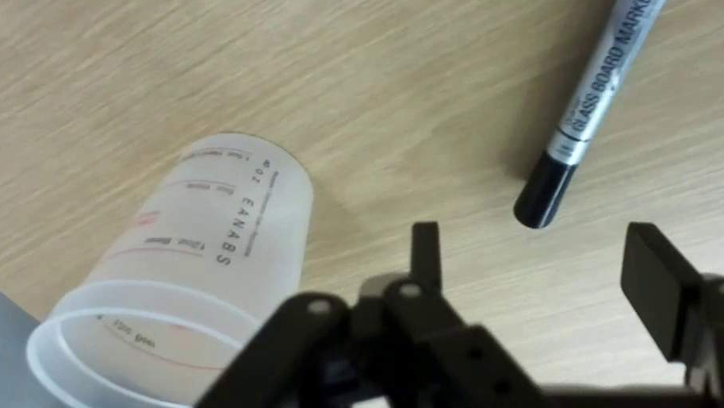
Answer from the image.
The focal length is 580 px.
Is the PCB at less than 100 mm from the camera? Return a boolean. can't see any PCB
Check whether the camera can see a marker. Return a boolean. true
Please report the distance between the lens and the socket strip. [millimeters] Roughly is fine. not found
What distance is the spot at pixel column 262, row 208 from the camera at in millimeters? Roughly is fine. 245
